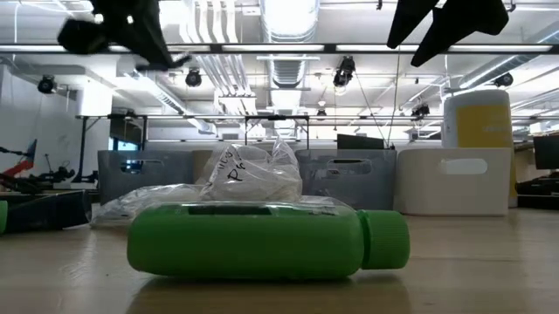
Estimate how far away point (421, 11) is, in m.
0.28
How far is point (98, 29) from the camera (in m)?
0.39
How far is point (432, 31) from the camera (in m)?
0.33
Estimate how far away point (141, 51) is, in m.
0.39
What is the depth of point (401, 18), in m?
0.29
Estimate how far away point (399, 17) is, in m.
0.29
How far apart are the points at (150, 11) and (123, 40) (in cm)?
5.2
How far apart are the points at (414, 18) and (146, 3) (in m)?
0.32
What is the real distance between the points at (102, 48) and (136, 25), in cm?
10.6
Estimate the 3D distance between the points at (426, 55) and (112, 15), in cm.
39.1
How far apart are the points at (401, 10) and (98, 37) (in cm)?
38.7
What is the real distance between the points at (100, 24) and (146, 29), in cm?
5.8
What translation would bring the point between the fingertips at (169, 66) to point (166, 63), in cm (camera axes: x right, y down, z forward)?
0.0, -0.2, -0.9
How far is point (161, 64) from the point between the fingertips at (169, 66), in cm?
1.1
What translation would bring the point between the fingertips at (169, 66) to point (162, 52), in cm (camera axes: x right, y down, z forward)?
-0.2, -1.3, -2.0
